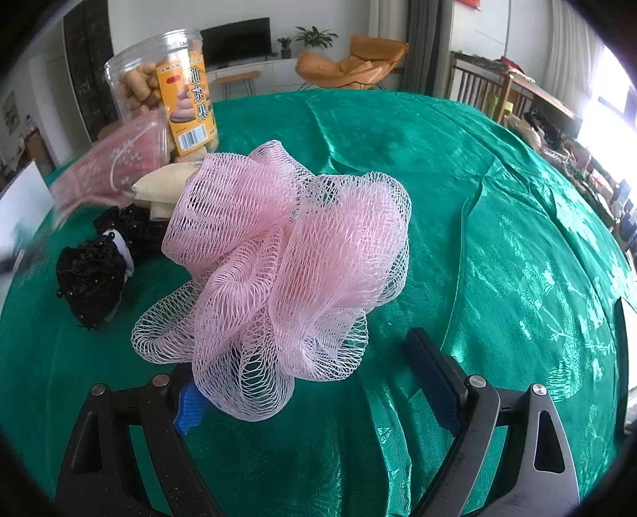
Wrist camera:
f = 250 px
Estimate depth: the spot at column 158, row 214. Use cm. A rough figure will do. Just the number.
14
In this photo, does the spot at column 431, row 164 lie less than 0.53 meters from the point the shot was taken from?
Yes.
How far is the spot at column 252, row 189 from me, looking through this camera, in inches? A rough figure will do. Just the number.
4
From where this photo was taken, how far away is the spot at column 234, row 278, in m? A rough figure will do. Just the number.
0.08
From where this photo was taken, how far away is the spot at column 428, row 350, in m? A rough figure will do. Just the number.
0.09
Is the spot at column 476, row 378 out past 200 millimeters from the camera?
No.
